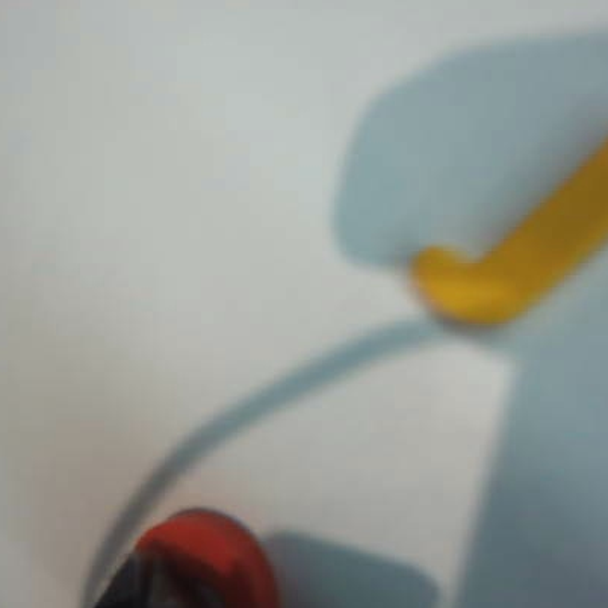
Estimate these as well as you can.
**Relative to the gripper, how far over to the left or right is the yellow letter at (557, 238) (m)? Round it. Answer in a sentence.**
The side offset from the fingertips to the yellow letter at (557, 238) works out to 0.04 m right.

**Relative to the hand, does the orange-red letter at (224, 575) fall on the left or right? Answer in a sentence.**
Horizontally, the orange-red letter at (224, 575) is offset from the gripper to the right.

